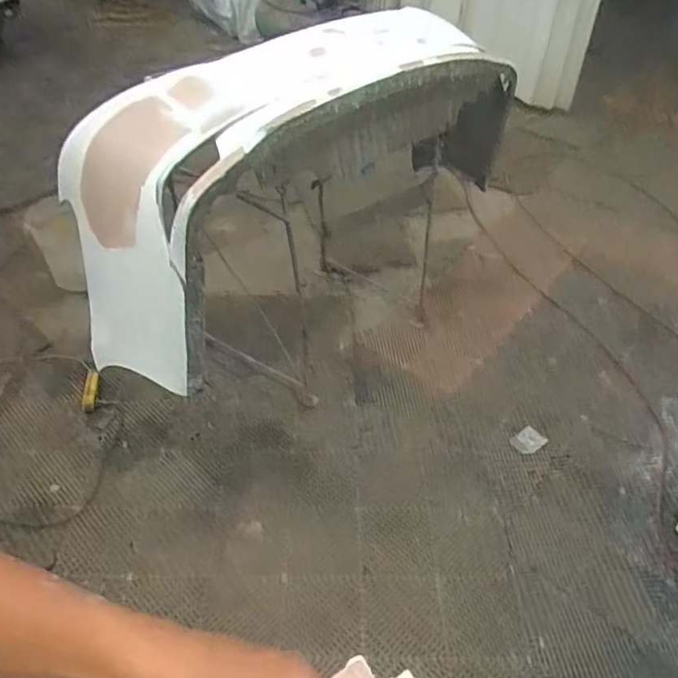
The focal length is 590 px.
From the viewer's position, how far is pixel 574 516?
5.623ft

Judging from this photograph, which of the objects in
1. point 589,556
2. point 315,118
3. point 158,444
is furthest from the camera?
point 158,444

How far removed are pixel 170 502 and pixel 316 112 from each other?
3.752 feet

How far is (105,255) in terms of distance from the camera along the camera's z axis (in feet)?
4.517

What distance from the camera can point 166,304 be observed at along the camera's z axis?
1.323 m

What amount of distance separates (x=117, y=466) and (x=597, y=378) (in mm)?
1632

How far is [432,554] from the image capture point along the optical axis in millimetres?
1585

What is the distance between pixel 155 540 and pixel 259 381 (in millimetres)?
629

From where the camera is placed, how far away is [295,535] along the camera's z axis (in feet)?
5.427

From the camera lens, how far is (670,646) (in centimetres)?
147.5

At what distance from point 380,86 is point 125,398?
1.245m

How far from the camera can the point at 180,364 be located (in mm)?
1366

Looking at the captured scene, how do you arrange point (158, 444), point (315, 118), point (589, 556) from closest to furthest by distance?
point (315, 118)
point (589, 556)
point (158, 444)

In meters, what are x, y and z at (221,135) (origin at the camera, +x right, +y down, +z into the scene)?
(-0.253, -0.438, 1.268)

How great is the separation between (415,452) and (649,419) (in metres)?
0.797

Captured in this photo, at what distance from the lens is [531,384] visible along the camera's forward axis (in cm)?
209.5

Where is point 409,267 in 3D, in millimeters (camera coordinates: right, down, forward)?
(302, -306, 2526)

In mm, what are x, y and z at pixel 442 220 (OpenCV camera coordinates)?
(502, -576, 2859)

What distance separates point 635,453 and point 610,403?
0.656ft

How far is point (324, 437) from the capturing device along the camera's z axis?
1.903 metres

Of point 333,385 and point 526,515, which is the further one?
point 333,385

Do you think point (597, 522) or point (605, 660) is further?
point (597, 522)

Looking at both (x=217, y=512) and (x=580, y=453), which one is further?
(x=580, y=453)
